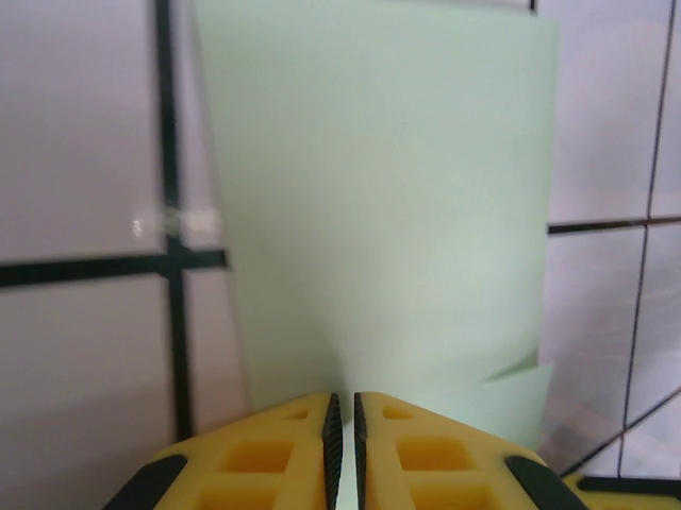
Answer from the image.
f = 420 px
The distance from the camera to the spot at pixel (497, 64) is 11.3 centimetres.
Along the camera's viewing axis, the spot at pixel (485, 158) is 11.5 centimetres out.
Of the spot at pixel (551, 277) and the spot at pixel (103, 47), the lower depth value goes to the spot at pixel (103, 47).
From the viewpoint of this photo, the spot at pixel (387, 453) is 6.4 centimetres away.
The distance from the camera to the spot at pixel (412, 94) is 9.7 centimetres.
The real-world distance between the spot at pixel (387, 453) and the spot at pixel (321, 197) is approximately 4.9 centimetres.
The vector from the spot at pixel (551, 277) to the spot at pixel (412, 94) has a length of 8.5 centimetres.
